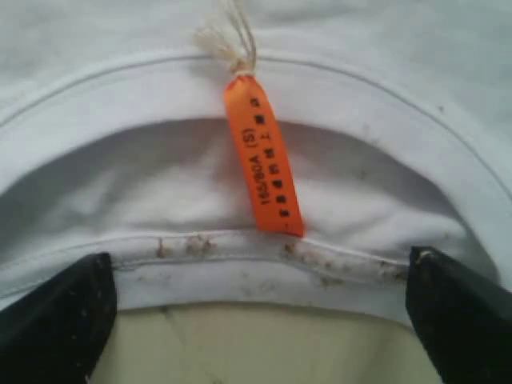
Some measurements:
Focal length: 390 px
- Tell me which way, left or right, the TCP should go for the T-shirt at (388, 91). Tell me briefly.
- Hmm, right.
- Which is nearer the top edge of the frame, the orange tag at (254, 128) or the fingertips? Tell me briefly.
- The orange tag at (254, 128) is closer to the top edge than the fingertips.
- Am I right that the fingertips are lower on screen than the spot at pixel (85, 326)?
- No.
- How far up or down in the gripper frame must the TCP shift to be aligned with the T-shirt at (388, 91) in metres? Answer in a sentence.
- That's 0.053 meters up, gripper frame.
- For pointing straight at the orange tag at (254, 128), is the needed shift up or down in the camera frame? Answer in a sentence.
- Nudge it up.
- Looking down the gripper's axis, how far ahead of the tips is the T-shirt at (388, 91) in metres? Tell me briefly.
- Still 0.025 meters.
